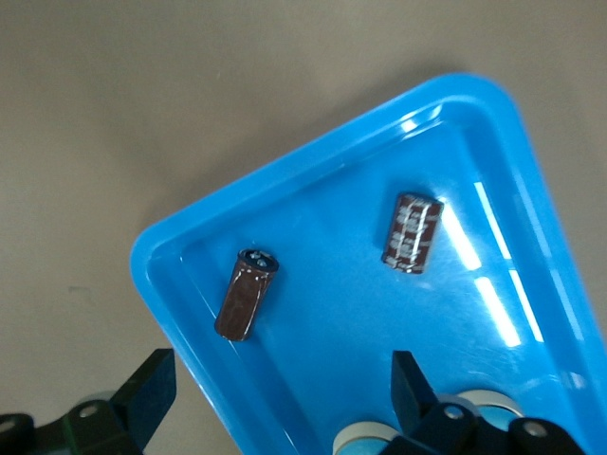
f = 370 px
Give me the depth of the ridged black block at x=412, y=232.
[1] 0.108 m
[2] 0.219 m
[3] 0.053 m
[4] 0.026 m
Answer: 2
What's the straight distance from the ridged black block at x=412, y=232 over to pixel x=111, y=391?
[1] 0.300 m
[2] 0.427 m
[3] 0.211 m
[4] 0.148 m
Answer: 1
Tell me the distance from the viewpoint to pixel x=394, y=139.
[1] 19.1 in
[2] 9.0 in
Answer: 2
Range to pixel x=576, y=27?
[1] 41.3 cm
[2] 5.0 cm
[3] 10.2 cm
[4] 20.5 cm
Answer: 4
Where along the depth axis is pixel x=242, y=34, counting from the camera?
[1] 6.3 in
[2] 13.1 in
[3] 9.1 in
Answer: 3
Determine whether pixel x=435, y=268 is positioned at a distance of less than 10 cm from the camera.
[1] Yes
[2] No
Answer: 2
